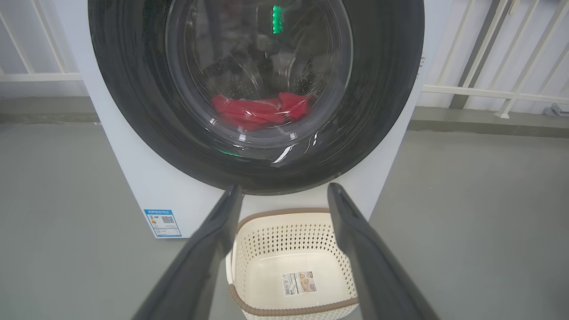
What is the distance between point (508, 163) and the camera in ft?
3.563

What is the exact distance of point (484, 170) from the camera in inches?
40.56

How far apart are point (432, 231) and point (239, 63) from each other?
77.9cm

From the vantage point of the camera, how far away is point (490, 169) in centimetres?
104.0

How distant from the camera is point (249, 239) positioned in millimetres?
564

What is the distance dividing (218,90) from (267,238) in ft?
1.280

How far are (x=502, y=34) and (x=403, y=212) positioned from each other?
1.194 metres

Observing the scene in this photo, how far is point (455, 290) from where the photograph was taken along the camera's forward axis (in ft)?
1.846

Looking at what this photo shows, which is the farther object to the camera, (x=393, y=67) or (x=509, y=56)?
(x=509, y=56)

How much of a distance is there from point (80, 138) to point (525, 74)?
2443 mm

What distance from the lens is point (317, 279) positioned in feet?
1.859

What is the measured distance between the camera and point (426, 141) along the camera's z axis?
1.255 m

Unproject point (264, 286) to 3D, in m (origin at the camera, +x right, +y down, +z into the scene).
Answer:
(-0.053, 0.290, 0.545)

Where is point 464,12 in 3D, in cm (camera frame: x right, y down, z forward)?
(94.5, -84.9, 108.1)

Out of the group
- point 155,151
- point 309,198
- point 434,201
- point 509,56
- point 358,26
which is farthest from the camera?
point 509,56

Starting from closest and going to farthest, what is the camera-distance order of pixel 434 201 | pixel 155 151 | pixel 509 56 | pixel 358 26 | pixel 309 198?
pixel 358 26 → pixel 155 151 → pixel 309 198 → pixel 434 201 → pixel 509 56

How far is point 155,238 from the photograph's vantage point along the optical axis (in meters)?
0.626

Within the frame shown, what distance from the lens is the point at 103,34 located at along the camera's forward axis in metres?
0.296

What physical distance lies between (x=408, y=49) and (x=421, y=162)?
0.918 metres

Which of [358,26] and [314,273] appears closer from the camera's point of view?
[358,26]

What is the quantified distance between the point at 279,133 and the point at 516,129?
5.352ft

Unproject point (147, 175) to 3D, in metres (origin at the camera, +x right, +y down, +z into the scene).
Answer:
(-0.313, 0.007, 0.486)

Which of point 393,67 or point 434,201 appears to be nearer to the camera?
point 393,67
